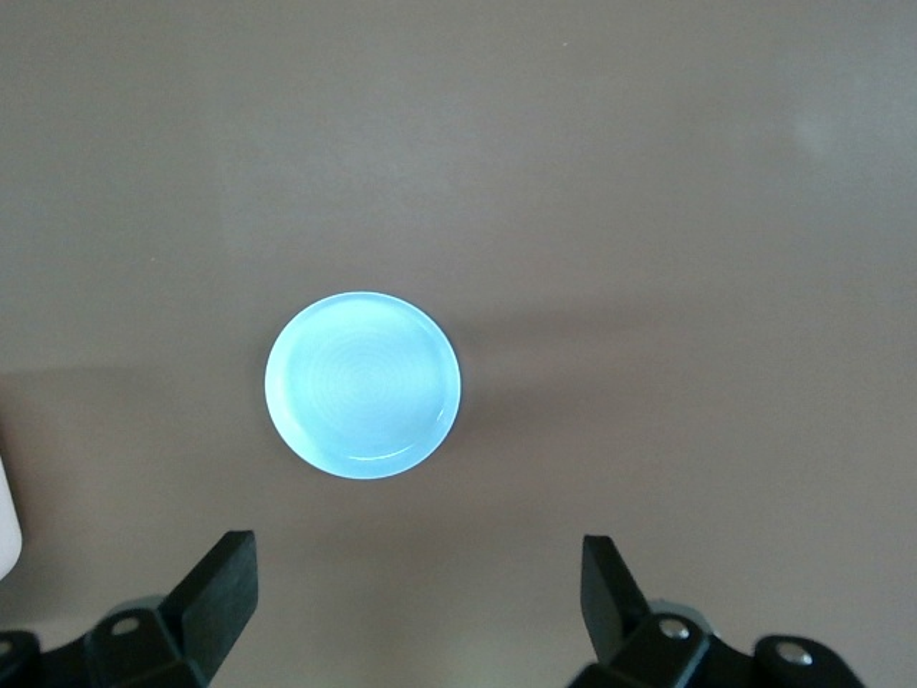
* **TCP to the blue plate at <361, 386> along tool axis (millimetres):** 382
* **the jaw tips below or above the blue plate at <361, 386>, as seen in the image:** below
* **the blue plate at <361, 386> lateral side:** left
